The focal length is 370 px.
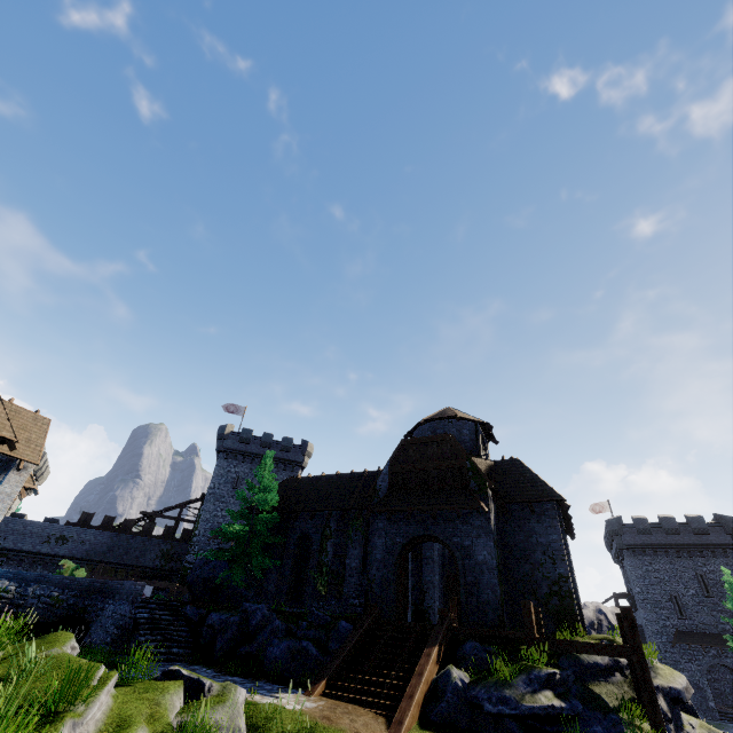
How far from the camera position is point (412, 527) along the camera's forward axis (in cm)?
1877

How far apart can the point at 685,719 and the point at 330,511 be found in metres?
18.1

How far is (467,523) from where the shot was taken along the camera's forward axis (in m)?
17.7

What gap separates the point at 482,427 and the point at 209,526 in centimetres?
3119

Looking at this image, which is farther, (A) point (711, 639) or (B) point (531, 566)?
(A) point (711, 639)

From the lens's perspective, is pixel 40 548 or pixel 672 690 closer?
pixel 672 690

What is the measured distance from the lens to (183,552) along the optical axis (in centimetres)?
3916

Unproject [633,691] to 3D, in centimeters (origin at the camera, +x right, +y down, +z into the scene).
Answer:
(947, 1150, 1298)

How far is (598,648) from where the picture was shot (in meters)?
11.5

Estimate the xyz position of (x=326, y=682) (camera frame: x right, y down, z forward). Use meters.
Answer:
(-1.24, 9.87, 11.46)

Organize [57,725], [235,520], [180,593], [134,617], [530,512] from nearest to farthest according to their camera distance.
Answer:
[57,725] → [134,617] → [530,512] → [235,520] → [180,593]

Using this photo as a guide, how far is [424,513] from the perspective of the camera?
18906 millimetres

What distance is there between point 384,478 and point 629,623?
1203 cm

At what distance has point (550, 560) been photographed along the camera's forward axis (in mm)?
17938

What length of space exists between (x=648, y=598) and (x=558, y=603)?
109 feet

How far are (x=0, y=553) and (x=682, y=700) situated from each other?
50073 millimetres

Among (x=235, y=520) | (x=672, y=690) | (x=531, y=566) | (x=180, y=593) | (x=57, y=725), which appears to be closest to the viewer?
(x=57, y=725)

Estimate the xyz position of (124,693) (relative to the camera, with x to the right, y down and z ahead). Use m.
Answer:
(-4.84, 6.54, 7.33)

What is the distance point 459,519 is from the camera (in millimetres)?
17984

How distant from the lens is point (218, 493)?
4138 centimetres

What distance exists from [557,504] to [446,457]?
6330 mm

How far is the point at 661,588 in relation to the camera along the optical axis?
38.8m
